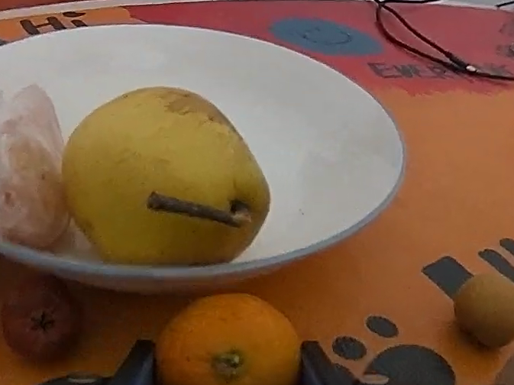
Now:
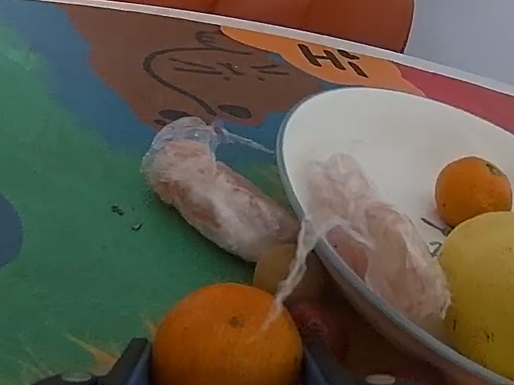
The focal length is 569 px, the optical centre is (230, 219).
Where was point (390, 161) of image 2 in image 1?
[64, 97]
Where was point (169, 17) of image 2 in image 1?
out of view
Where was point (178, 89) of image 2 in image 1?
out of view
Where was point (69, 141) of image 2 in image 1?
out of view
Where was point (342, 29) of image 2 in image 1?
out of view
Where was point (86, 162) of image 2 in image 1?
out of view
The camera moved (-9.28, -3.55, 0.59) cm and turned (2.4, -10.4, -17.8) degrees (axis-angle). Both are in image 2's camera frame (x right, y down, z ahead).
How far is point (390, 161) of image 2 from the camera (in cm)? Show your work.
Match in image 1: (64, 97)
Lens distortion: too large to triangulate
Depth ≈ 27.7 cm
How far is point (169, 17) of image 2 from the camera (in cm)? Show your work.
Match in image 1: out of view, so can't triangulate
Depth ≈ 41.9 cm
